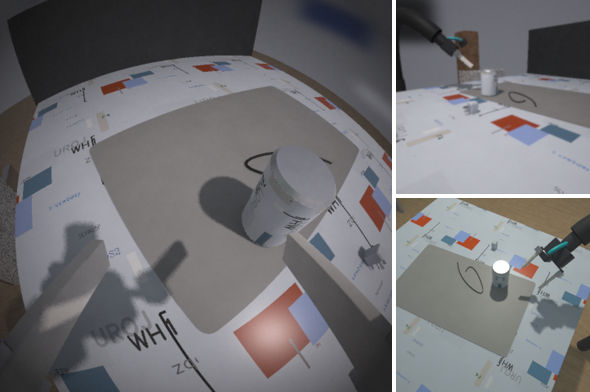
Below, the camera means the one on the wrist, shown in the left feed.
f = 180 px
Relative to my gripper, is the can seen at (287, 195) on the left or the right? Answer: right
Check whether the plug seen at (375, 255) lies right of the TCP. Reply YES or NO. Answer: YES
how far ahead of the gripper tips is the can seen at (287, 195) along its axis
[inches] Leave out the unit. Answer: 1.8
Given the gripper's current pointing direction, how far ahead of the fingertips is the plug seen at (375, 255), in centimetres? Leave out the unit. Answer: 6.3
